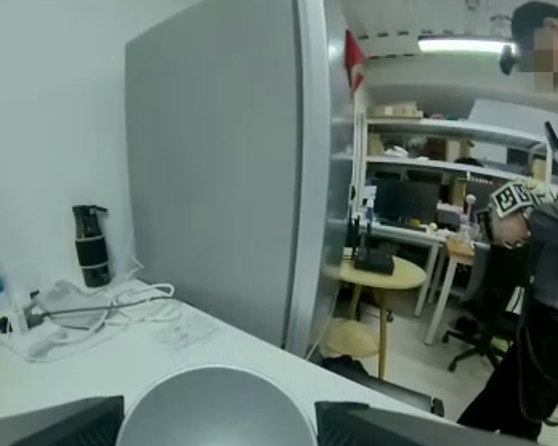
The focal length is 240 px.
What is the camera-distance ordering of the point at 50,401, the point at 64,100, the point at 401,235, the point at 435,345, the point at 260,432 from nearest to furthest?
1. the point at 260,432
2. the point at 50,401
3. the point at 64,100
4. the point at 435,345
5. the point at 401,235

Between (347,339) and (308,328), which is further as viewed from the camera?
(347,339)

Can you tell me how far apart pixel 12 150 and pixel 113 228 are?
0.391 metres

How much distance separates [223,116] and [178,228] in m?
0.292

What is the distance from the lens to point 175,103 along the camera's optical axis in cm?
54.5

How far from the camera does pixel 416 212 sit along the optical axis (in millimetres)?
2650

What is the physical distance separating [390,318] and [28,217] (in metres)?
2.565

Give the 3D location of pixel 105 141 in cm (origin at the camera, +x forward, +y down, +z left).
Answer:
(64.6, -28.7, 52.5)

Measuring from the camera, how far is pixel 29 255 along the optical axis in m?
0.450

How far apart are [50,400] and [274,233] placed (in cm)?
49.6

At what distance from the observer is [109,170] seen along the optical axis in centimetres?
66.4

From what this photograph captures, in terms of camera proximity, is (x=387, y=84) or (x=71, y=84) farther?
(x=387, y=84)

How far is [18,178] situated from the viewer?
42.7 centimetres

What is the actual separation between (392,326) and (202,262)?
203.8 cm

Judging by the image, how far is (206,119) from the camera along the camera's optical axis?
52.2 centimetres

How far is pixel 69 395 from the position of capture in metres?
0.204

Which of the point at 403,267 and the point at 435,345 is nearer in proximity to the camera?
the point at 403,267

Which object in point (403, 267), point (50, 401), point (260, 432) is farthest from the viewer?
point (403, 267)

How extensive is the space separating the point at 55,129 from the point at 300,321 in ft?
2.729

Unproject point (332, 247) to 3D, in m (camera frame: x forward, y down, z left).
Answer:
(0.587, 0.056, -0.128)

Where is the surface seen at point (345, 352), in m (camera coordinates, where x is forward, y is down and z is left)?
(1.288, 0.717, -0.416)

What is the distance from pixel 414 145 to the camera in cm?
318.3

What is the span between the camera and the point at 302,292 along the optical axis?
472mm
